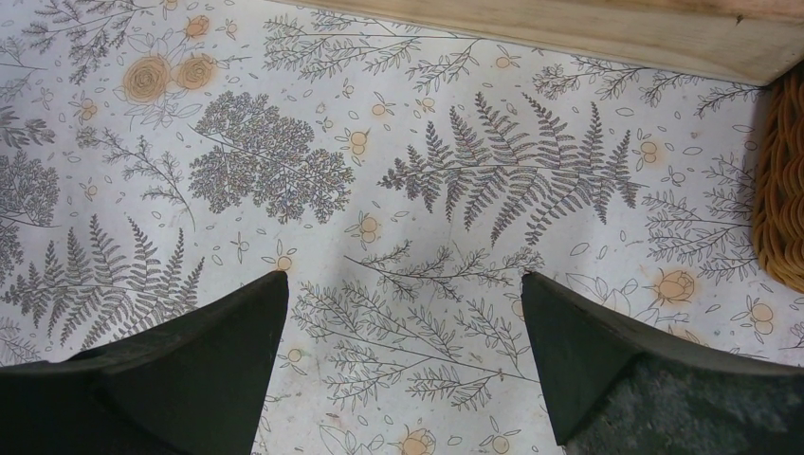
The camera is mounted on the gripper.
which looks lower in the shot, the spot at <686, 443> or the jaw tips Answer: the spot at <686, 443>
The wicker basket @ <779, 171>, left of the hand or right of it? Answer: right
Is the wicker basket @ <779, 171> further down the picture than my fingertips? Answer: no
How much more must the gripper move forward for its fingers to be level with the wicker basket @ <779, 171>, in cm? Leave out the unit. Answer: 8.1
